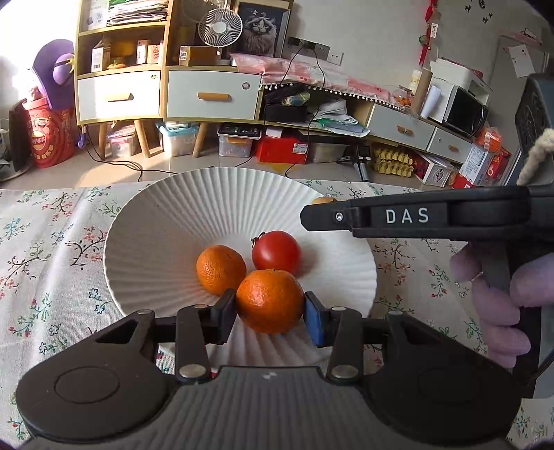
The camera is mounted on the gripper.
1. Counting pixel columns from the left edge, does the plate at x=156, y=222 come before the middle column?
yes
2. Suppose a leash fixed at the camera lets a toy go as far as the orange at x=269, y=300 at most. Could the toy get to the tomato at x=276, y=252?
no
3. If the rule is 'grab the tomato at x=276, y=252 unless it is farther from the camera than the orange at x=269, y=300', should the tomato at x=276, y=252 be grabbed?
no
